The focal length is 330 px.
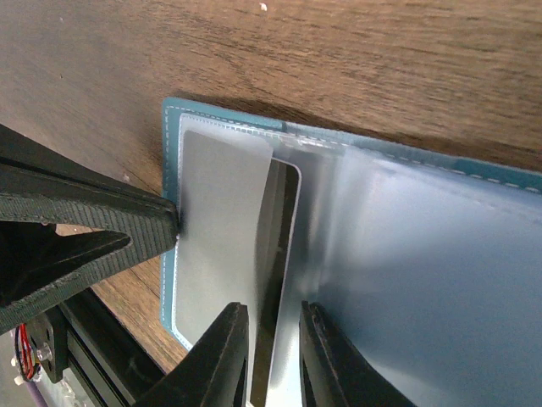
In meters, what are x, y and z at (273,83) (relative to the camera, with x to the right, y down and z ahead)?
(0.001, -0.035, 0.096)

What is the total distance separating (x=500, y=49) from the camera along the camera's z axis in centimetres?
6.2

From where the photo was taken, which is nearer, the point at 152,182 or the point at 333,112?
the point at 333,112

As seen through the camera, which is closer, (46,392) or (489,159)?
(489,159)

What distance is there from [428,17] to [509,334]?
0.068m

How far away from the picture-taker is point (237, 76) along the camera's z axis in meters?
0.104

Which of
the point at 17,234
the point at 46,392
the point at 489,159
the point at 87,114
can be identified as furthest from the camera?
the point at 46,392

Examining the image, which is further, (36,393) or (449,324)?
(36,393)

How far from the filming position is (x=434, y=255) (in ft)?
0.244

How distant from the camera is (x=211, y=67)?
0.362 feet

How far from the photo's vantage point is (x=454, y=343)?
0.075m

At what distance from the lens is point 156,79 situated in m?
0.130

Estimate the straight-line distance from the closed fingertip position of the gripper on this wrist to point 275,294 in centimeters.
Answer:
1.1

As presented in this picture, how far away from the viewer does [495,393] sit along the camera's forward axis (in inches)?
2.81

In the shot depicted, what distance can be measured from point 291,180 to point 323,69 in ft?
0.100

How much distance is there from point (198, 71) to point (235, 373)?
9.5 centimetres

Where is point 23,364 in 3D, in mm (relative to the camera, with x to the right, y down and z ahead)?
(-228, 149, 303)

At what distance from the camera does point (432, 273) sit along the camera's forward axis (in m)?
0.075

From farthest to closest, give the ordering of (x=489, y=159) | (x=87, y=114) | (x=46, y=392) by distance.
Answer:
(x=46, y=392), (x=87, y=114), (x=489, y=159)

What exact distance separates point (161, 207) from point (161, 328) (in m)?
0.079

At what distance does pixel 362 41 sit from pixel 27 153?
0.362 ft

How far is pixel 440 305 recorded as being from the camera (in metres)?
0.075

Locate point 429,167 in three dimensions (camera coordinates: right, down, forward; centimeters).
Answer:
(3.5, -0.8, 7.2)

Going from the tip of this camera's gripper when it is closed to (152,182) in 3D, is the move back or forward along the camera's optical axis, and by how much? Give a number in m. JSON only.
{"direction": "forward", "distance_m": 0.050}

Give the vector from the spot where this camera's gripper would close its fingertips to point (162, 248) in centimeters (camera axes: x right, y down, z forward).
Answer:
(-4.1, -1.8, 2.6)

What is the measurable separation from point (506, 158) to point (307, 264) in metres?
0.055

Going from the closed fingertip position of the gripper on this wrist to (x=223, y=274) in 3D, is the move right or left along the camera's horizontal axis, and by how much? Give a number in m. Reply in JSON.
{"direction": "left", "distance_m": 0.018}
